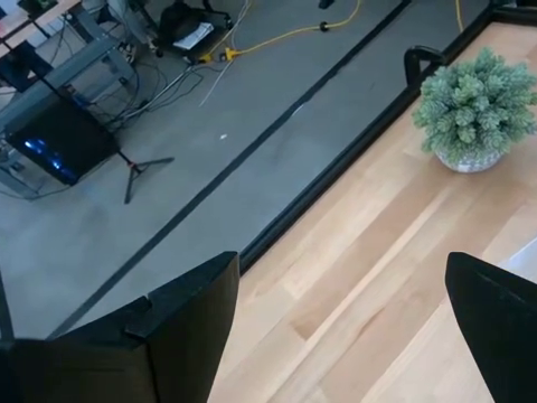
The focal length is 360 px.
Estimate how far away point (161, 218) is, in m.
2.036
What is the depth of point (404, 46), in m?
2.210
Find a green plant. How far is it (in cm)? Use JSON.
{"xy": [474, 115], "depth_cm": 42.6}
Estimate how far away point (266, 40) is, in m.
2.875
